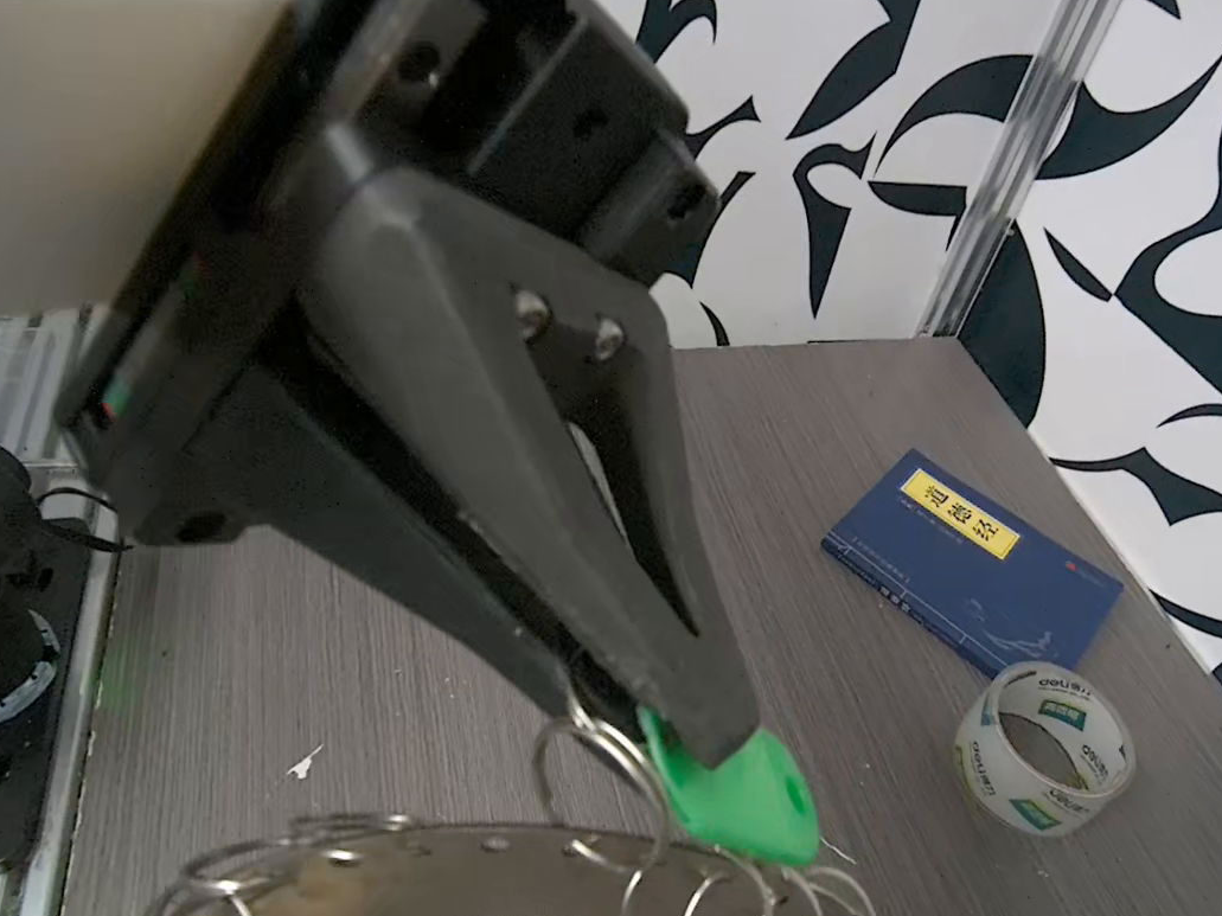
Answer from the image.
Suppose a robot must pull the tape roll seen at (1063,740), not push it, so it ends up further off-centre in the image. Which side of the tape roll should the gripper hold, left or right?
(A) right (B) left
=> A
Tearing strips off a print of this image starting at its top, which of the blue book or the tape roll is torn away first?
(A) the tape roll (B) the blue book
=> B
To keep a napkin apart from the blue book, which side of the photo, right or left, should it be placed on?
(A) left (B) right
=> A
